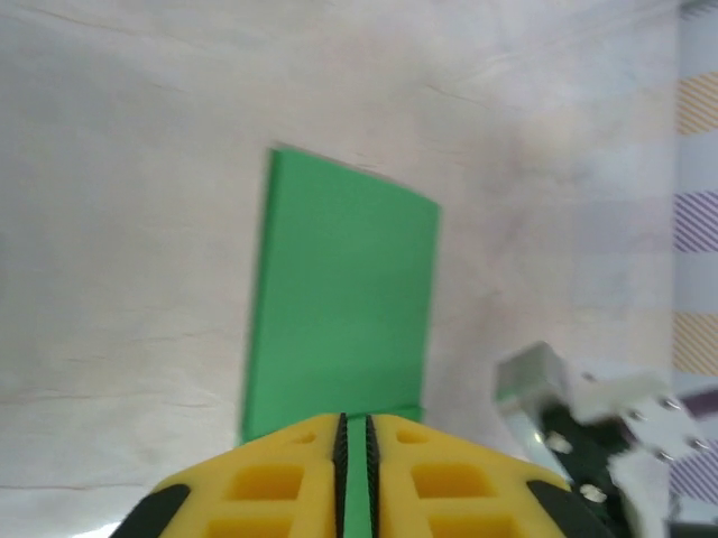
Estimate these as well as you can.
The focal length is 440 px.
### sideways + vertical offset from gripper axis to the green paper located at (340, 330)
Left: 0.6 centimetres, then down: 2.9 centimetres.

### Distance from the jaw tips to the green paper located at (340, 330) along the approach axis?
8.4 centimetres.

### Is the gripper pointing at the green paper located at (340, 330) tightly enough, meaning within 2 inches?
Yes.

